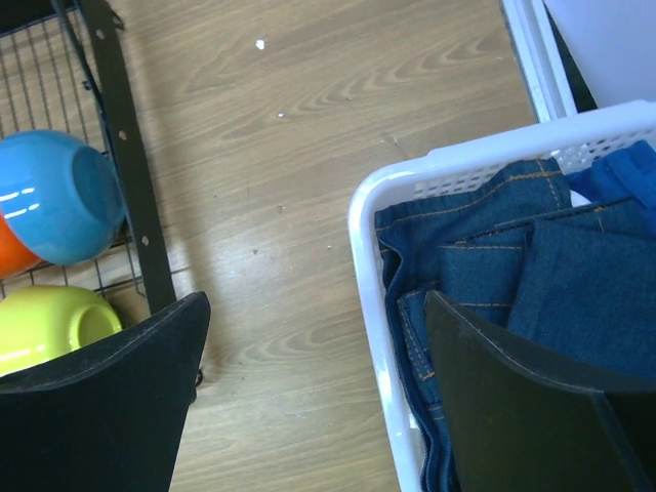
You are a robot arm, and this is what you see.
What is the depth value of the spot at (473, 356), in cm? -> 10
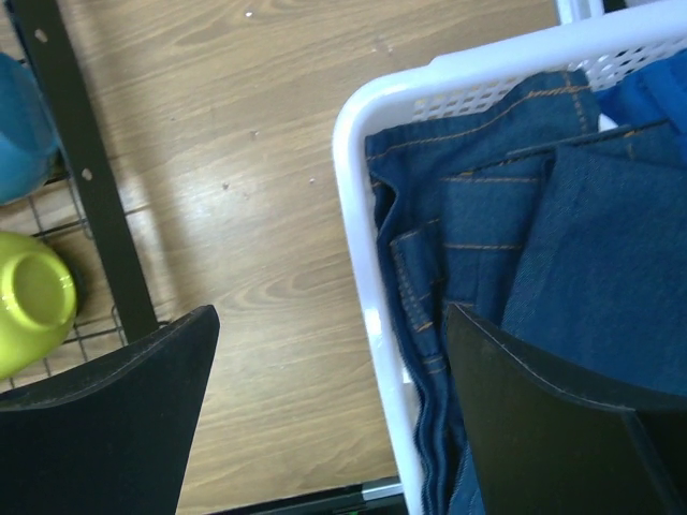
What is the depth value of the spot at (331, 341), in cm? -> 36
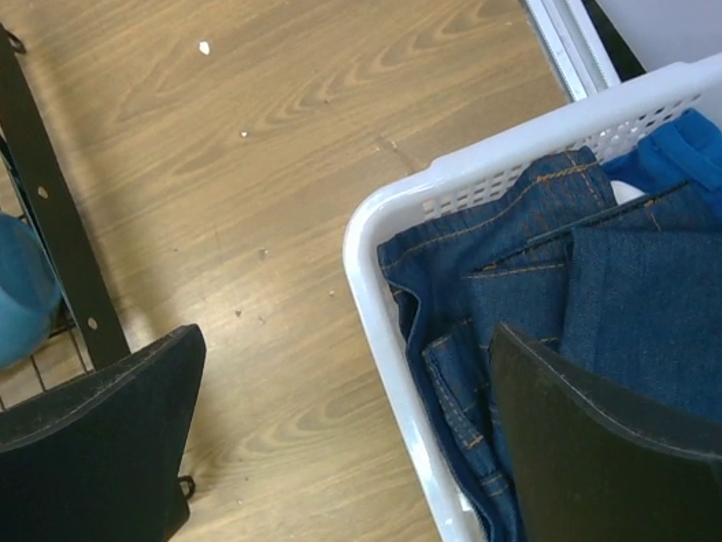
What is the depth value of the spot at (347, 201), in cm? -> 39
